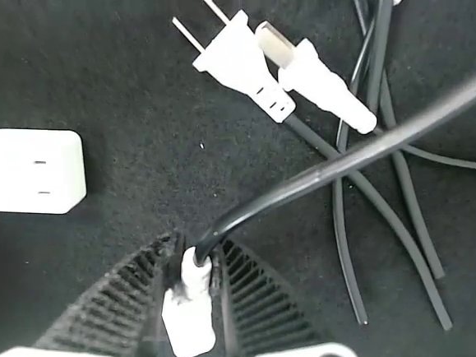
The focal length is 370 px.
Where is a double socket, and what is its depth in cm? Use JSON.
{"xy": [17, 171], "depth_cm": 13.8}
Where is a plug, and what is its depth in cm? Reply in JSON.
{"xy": [187, 317], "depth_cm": 13.0}
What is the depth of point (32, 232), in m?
0.167
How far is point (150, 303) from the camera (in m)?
0.096
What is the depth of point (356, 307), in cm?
16.1
